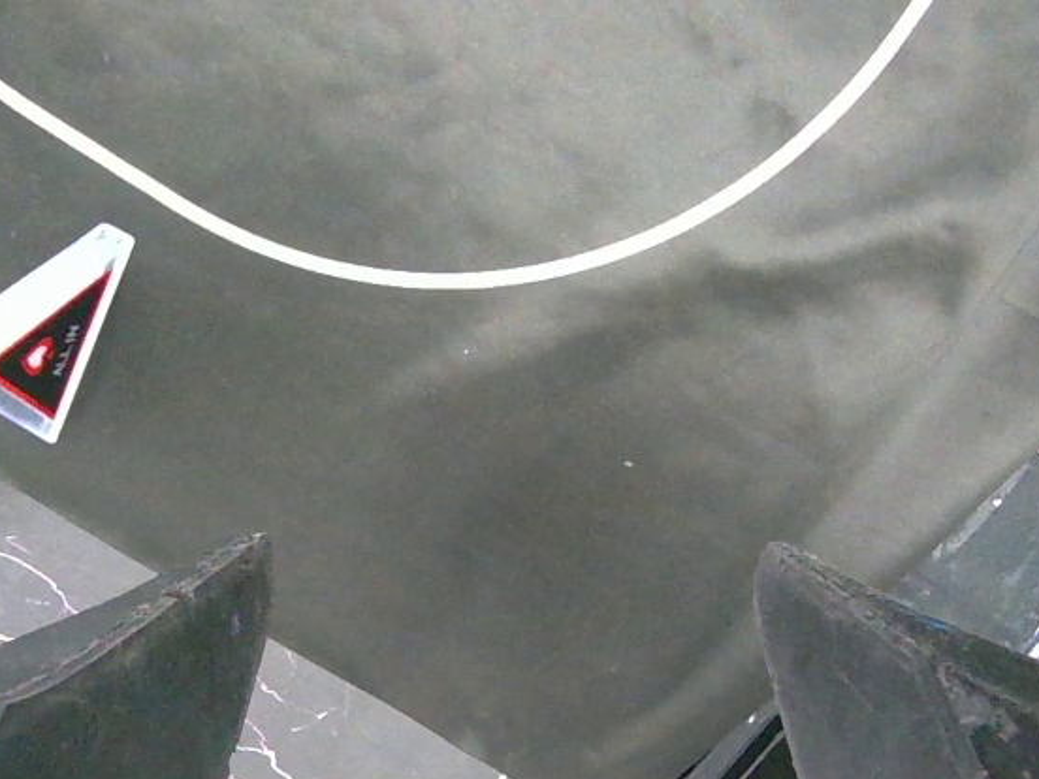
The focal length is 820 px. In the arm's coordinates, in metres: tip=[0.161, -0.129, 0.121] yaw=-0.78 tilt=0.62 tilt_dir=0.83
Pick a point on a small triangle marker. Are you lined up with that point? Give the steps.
Small triangle marker: at (8, 356)
Where the gripper would land, going straight down: (523, 430)
Offset right in the picture ≈ -0.133 m
Offset up in the picture ≈ 0.028 m
Picture right, in the arm's axes = (cos(yaw), sin(yaw)) = (cos(-0.78), sin(-0.78)) = (0.711, -0.703)
Picture up, in the arm's axes = (-sin(yaw), cos(yaw)) = (0.703, 0.711)
Move = offset right × picture right + offset up × picture up = -0.133 × (0.711, -0.703) + 0.028 × (0.703, 0.711) = (-0.075, 0.113) m
Goal = tip + move = (0.161, -0.129) + (-0.075, 0.113) = (0.086, -0.016) m
Distance to move = √((-0.075)² + 0.113²) = 0.136 m
Lined up (within 0.02 m)? 0.136 ≥ 0.02, so no
